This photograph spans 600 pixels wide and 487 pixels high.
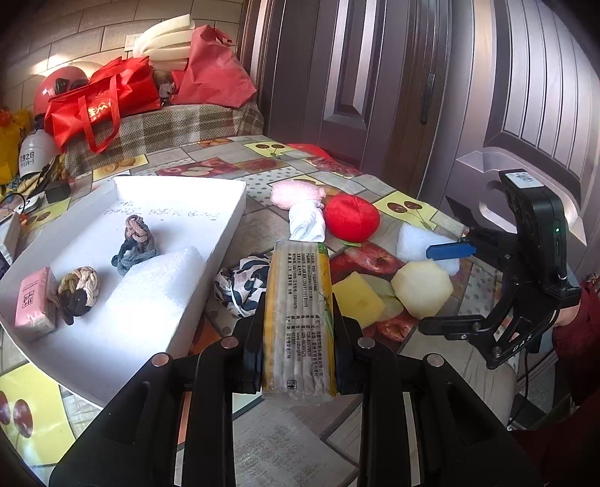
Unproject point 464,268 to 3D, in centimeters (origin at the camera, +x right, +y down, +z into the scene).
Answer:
(24.3, 3.4, 27.0)

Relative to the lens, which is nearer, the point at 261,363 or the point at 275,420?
the point at 261,363

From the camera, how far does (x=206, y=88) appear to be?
1.941 feet

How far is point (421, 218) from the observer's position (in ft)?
1.215

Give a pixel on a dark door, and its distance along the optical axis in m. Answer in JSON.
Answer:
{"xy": [375, 94], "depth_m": 0.626}

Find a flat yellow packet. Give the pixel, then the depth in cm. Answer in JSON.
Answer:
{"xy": [296, 300], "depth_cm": 9.1}

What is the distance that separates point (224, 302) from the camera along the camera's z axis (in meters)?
0.179

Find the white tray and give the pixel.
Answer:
(225, 210)

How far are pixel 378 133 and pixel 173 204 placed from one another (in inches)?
26.37

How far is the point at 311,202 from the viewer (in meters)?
0.278

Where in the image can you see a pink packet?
(36, 304)

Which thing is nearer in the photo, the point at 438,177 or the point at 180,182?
the point at 180,182

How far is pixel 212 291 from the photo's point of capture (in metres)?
0.196

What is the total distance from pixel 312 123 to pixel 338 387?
3.256ft

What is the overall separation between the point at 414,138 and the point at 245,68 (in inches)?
29.71

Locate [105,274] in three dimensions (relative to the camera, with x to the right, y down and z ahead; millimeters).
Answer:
(-201, 30, 181)

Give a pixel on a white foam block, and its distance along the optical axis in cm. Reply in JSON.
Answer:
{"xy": [158, 285], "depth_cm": 12.9}

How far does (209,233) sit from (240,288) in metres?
0.133

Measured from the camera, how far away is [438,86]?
0.380 metres

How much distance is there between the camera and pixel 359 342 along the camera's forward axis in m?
0.078

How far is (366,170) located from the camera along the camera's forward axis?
2.524 feet

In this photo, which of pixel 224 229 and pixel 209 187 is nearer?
pixel 224 229
